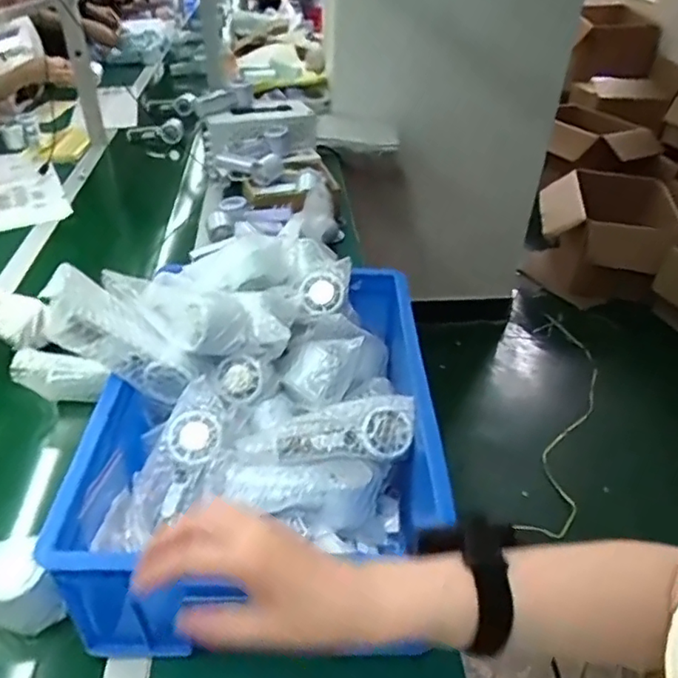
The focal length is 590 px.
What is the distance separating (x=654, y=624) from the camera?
0.359 meters

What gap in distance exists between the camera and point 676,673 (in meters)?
0.267

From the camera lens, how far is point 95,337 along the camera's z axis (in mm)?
612

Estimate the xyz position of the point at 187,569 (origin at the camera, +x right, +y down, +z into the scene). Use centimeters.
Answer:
(-8.1, 12.3, 31.5)

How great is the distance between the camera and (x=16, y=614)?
568mm

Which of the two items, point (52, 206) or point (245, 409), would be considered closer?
point (245, 409)

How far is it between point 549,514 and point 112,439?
1.321m

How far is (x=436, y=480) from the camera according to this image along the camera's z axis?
22.01 inches

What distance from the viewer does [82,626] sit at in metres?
0.536

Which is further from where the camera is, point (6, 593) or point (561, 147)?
point (561, 147)

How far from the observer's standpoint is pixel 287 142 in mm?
1412

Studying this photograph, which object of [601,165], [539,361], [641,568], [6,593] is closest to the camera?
[641,568]

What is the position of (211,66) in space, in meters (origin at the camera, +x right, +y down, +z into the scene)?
(-0.349, -0.745, 1.611)

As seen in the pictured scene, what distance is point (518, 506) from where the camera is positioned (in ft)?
5.272

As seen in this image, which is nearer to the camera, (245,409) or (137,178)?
(245,409)

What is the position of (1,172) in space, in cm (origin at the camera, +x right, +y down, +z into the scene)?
(-84.8, -41.7, 147.9)

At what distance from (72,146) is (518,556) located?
1.516 meters

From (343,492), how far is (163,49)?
245.0 centimetres

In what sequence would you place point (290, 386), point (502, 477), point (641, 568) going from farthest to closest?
point (502, 477), point (290, 386), point (641, 568)

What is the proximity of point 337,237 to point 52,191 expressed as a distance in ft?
2.303

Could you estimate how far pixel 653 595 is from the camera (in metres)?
0.357

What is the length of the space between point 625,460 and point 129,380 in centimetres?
178.7

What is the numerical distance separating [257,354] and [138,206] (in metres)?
1.327
